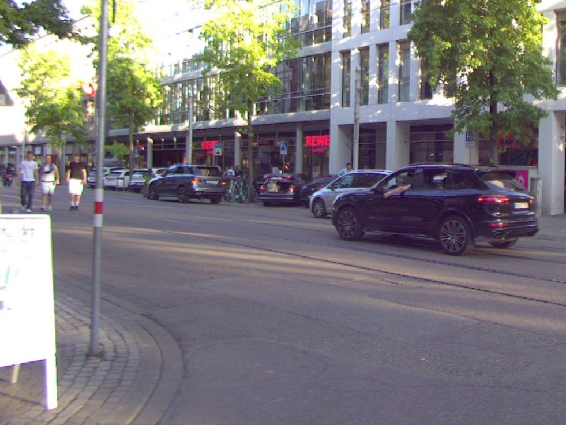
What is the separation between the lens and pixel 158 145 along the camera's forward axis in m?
46.5

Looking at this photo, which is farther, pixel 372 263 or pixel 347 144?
pixel 347 144

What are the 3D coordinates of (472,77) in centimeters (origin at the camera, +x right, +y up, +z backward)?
(599, 411, -1717)

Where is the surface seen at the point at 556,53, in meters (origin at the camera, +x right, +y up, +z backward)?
(10.36, 5.81, -19.93)

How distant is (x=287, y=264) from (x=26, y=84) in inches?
1973

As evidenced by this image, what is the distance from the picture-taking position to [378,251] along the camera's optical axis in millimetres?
10563

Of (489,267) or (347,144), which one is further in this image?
(347,144)

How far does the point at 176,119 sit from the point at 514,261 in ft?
120

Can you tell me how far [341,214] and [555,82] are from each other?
40.6 ft

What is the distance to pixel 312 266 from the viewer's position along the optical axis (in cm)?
922

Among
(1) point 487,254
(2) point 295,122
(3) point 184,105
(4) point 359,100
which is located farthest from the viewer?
(3) point 184,105

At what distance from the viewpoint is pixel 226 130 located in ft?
142

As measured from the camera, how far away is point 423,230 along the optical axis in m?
11.1

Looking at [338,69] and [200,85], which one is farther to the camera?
[200,85]

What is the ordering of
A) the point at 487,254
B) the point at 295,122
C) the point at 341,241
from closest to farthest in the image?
the point at 487,254, the point at 341,241, the point at 295,122

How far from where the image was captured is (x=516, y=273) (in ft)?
27.0

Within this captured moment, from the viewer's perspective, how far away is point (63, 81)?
206 ft

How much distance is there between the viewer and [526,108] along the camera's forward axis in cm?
1633

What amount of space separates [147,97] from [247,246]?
33.5 metres

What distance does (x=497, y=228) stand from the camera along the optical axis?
9723 mm

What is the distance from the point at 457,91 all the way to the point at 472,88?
21.4 inches

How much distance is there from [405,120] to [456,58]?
10.2 m

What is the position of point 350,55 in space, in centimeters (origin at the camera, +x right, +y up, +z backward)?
(336, 760, -2809)
